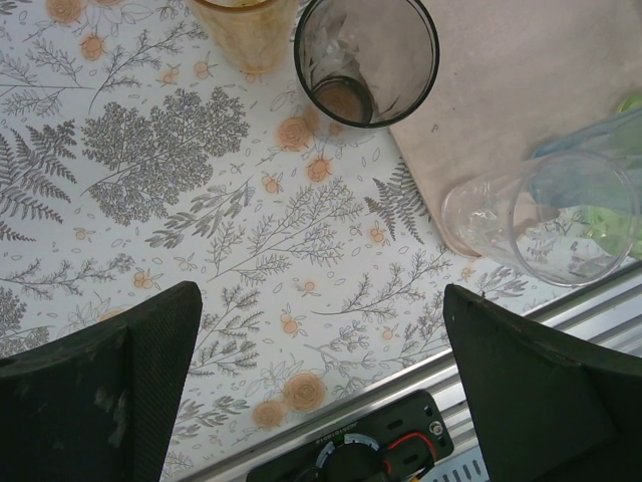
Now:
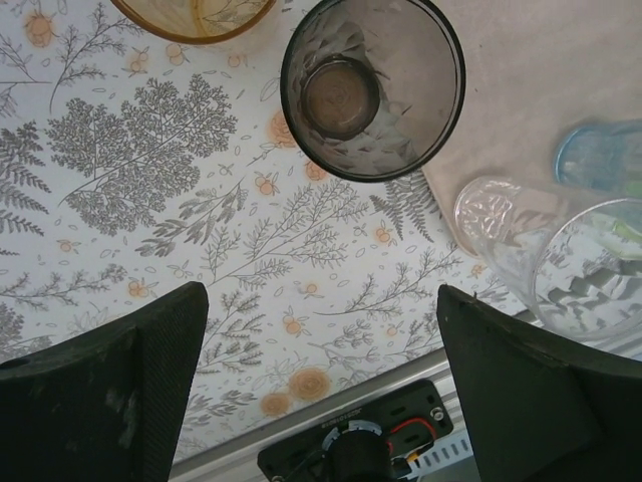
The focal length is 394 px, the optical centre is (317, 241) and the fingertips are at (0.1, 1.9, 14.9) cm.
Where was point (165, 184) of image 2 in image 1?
[180, 179]
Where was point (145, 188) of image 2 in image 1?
[162, 182]
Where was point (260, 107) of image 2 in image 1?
[270, 116]
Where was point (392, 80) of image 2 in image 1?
[381, 88]
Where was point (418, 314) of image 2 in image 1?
[413, 317]
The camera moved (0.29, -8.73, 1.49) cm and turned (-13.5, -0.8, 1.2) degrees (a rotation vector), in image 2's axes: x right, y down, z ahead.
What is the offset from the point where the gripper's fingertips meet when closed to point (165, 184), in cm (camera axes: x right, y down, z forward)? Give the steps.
Match in image 1: (180, 179)
Lens distortion: small
With the camera's turn undone = (180, 179) rotated by (13.5, 0.8, -1.2) degrees = (175, 82)
Shift in y = 82 − 184 = -102 px
Pixels from centre = 82 − 241 = -159 px
Depth = (focal length × move down − pixels from centre × move ahead) ÷ shift = (394 × (-8.73) − (-159) × 1.49) ÷ (-102) = (-3439.62 − (-236.91)) ÷ (-102) = -3202.71 ÷ (-102) = 31.4 cm
Right of the camera = (x − centre x) × depth ÷ focal length = (165 − 317) × 31.4 ÷ 394 = -12.1 cm
Down from the camera = (y − centre y) × depth ÷ focal length = (184 − 241) × 31.4 ÷ 394 = -4.5 cm
Offset = (right, down, depth) − fingertips = (-12.1, -4.5, 31.4) − (0.1, 1.9, 14.9) = (-12.2, -6.4, 16.5) cm
Would closing now pinch that exact spot? no
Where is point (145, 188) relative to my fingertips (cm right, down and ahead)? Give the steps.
Match in image 1: (162, 182)
Lens distortion: small
With the camera's turn undone = (162, 182) rotated by (13.5, 0.8, -1.2) degrees = (156, 86)
Shift in y = 86 − 188 = -102 px
Pixels from centre = 86 − 241 = -155 px
Depth = (focal length × move down − pixels from centre × move ahead) ÷ shift = (394 × (-8.73) − (-155) × 1.49) ÷ (-102) = (-3439.62 − (-230.95)) ÷ (-102) = -3208.67 ÷ (-102) = 31.5 cm
Right of the camera = (x − centre x) × depth ÷ focal length = (145 − 317) × 31.5 ÷ 394 = -13.8 cm
Down from the camera = (y − centre y) × depth ÷ focal length = (188 − 241) × 31.5 ÷ 394 = -4.2 cm
Offset = (right, down, depth) − fingertips = (-13.8, -4.2, 31.5) − (0.1, 1.9, 14.9) = (-13.9, -6.1, 16.6) cm
Would closing now pinch that exact spot? no
